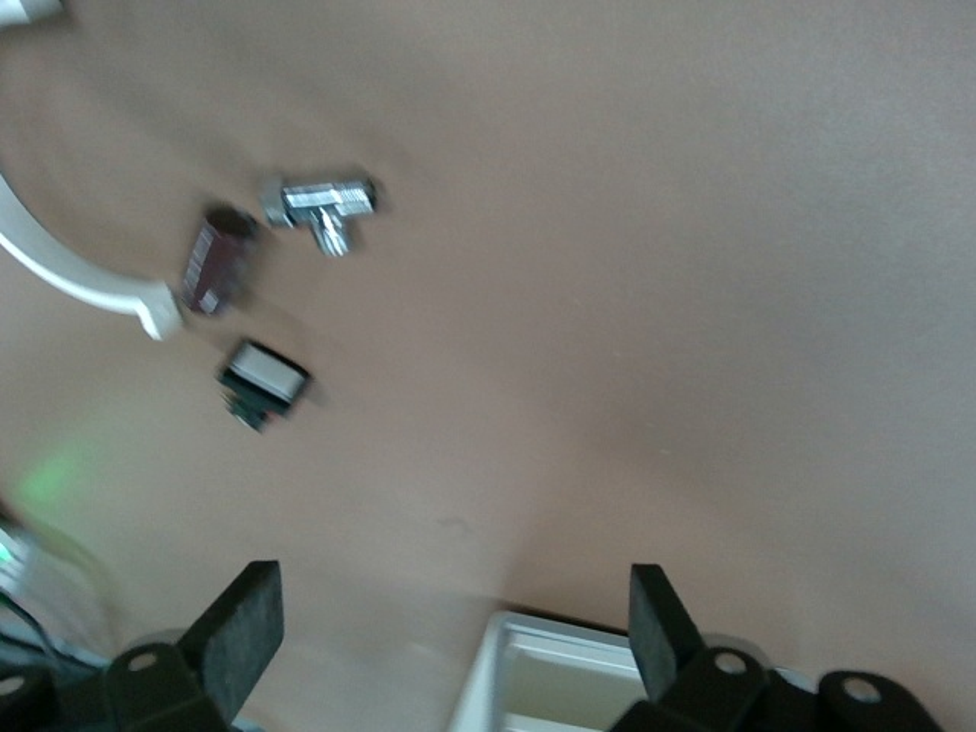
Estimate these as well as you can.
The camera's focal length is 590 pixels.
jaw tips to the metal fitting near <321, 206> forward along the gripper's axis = 0.154 metres
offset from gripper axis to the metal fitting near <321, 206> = 0.079 metres to the left and 0.135 metres up
